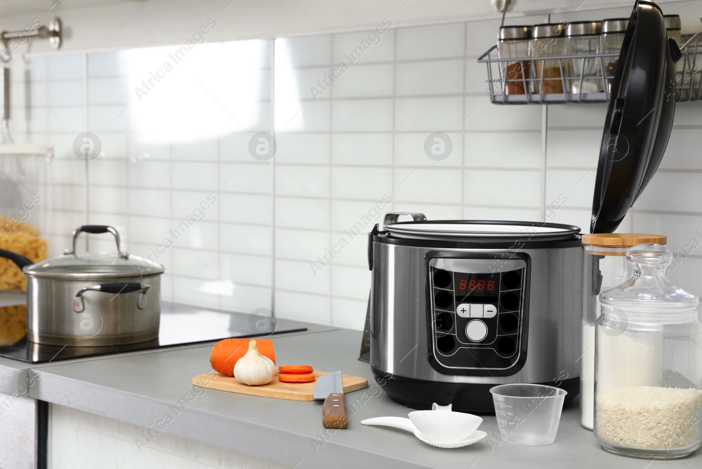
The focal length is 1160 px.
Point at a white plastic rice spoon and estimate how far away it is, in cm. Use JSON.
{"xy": [437, 427], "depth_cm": 142.1}
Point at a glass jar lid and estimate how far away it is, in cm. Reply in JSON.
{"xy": [649, 283], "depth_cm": 140.1}
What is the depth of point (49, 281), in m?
1.933
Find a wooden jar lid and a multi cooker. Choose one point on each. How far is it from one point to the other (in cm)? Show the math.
Wooden jar lid: pixel (623, 239), depth ≈ 144.6 cm
Multi cooker: pixel (474, 308), depth ≈ 150.8 cm
Difference in the image plane ≈ 20.0 cm
Depth difference = 150.8 − 144.6 = 6.2 cm
Total distance = √(difference in the image plane² + depth difference²) = √(20.0² + 6.2²) = 20.9 cm
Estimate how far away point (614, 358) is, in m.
1.417
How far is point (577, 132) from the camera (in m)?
1.889
